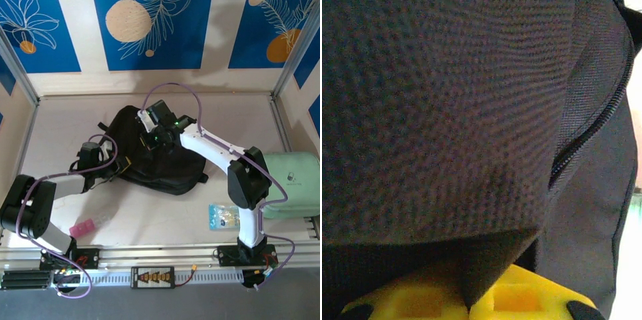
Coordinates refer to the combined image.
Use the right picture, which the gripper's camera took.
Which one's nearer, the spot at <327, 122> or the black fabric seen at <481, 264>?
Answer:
That's the spot at <327, 122>.
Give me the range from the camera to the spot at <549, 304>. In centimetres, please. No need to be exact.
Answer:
Approximately 6 cm.
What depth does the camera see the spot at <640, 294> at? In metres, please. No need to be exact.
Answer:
0.71 m from the camera.
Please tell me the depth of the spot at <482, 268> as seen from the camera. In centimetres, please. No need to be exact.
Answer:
Maybe 7 cm.
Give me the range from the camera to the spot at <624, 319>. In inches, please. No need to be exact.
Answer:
Roughly 28 in.
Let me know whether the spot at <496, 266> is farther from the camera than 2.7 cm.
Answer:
yes
